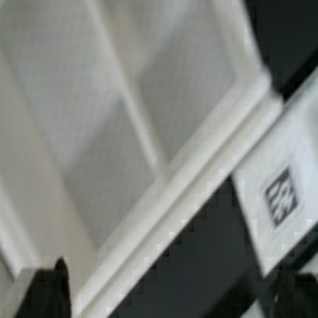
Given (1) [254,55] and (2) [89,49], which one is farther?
(2) [89,49]

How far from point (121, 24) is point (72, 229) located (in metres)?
0.086

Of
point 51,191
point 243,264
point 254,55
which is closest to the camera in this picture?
point 254,55

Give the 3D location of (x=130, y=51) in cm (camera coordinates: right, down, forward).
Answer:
(-1.9, -4.2, 16.9)

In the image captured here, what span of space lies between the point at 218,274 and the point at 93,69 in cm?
13.1

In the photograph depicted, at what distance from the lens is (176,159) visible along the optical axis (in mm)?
182

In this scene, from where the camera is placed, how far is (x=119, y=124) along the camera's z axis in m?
0.176

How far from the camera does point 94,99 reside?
172 millimetres

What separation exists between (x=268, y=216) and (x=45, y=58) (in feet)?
0.552

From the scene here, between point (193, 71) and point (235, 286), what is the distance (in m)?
0.105

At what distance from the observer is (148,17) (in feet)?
0.544

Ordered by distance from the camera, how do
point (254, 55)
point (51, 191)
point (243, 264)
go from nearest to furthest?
point (254, 55) → point (51, 191) → point (243, 264)

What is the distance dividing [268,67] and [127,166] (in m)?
0.108

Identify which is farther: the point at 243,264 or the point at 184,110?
the point at 243,264

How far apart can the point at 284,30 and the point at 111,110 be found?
0.124 m

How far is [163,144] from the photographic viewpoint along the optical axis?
180mm

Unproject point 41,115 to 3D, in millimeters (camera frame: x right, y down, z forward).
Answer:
(-81, -17, 172)

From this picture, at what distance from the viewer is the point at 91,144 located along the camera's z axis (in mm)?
177

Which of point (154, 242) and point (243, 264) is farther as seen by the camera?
point (243, 264)

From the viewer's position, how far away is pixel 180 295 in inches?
7.94

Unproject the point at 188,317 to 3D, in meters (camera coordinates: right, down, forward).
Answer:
(0.025, 0.073, 0.205)

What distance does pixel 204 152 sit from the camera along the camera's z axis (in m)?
0.128

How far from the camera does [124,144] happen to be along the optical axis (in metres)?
0.178
